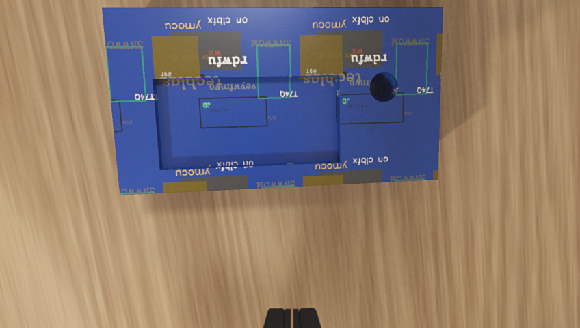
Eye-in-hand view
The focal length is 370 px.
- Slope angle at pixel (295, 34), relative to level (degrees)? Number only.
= 0
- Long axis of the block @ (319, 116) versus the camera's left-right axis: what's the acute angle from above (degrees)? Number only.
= 2
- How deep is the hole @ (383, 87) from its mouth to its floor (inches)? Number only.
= 0.8
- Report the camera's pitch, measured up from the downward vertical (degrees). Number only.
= 10
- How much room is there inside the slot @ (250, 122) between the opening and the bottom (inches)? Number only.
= 0.2
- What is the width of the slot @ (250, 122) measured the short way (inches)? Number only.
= 1.7
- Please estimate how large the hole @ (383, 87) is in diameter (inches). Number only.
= 0.6
